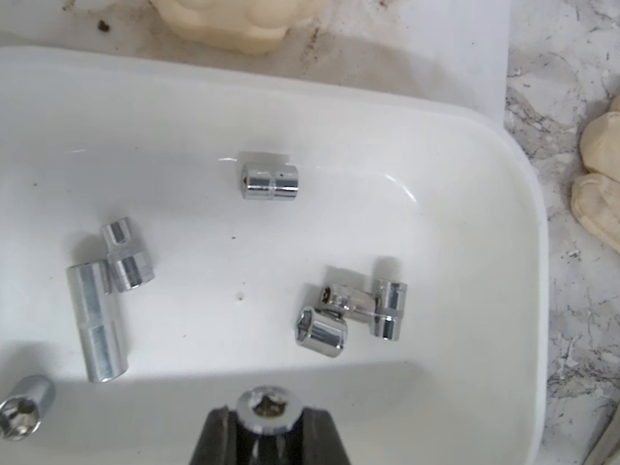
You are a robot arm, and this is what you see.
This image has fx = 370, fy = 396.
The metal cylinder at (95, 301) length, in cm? 4.9 centimetres, roughly.
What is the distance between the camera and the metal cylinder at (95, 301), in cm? Around 16.1 centimetres.
